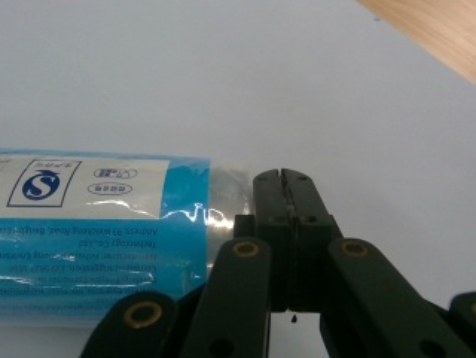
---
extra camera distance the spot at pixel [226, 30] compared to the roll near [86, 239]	8.8 cm
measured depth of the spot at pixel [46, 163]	11.7 cm
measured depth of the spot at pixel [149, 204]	10.0 cm
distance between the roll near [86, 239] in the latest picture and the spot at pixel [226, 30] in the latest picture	14.6 cm
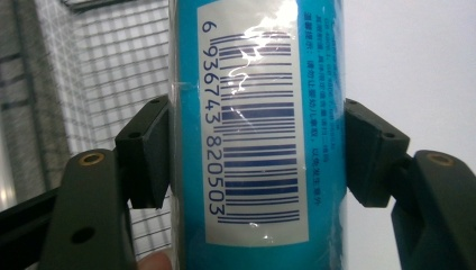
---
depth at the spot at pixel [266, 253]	6.9 cm
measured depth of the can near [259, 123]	7.0 cm
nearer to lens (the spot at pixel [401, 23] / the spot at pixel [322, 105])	The spot at pixel [322, 105]
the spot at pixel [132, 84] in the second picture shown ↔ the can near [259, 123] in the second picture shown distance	24.1 cm
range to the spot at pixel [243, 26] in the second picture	7.1 cm
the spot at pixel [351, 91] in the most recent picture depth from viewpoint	24.2 cm
